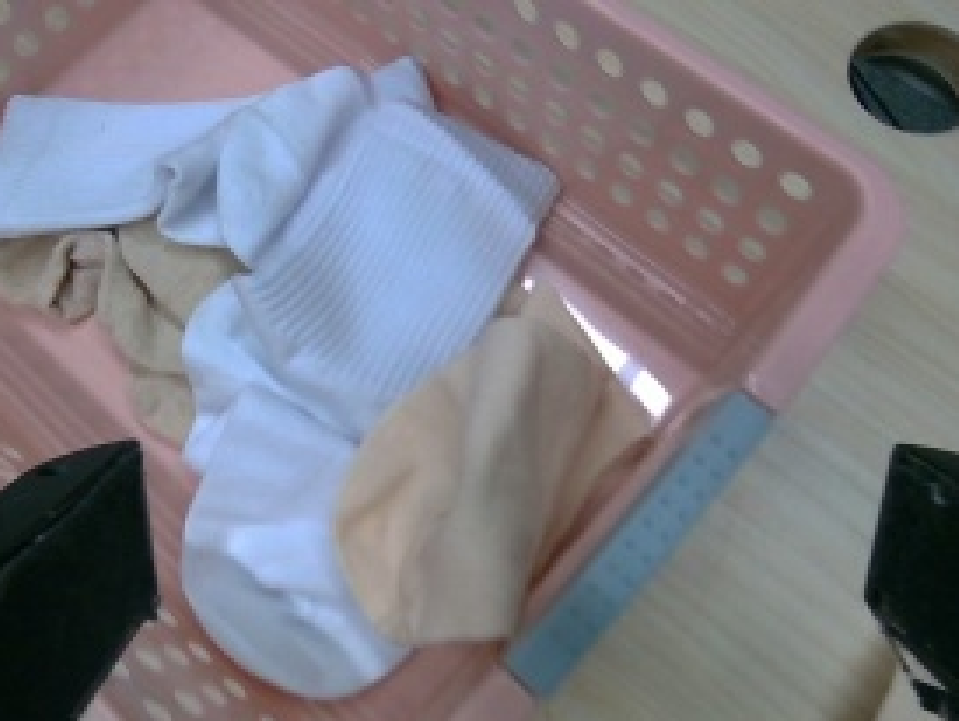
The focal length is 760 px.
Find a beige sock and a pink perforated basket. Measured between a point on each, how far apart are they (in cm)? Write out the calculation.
Beige sock: pixel (488, 453), depth ≈ 18.7 cm
Pink perforated basket: pixel (719, 243), depth ≈ 23.1 cm
Offset in the image plane ≈ 9.6 cm
Depth offset = 23.1 - 18.7 = 4.4 cm
Distance = √(offset in the image plane² + depth offset²) = √(9.6² + 4.4²) = 10.6 cm
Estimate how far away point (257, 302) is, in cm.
22.2
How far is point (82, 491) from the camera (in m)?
0.076
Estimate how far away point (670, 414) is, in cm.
24.7
